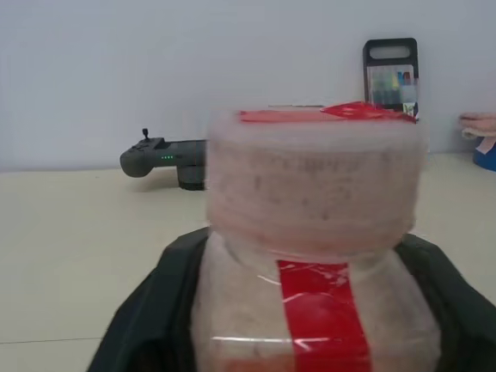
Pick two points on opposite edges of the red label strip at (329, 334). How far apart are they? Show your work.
True span: about 1.3 cm
Edge pixels: (293, 340), (362, 330)
Apparent span = sqrt((362 - 293)^2 + (340 - 330)^2) = 70 px
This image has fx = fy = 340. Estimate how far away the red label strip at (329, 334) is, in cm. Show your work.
Depth = focal length * true span / apparent span = 340 * 1.3 / 70 = 6.3 cm
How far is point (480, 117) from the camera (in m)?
0.498
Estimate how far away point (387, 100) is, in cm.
49.8
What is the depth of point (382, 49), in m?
0.510
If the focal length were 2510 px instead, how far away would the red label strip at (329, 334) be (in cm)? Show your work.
Depth = focal length * true span / apparent span = 2510 * 1.3 / 70 = 46.6 cm
